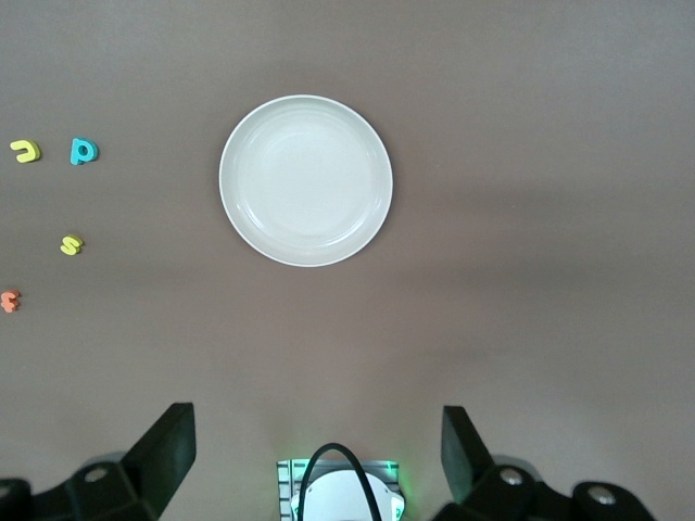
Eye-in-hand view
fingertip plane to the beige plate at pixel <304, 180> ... 0.353 metres.
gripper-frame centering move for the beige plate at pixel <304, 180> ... 0.040 metres to the left / 0.117 metres up.
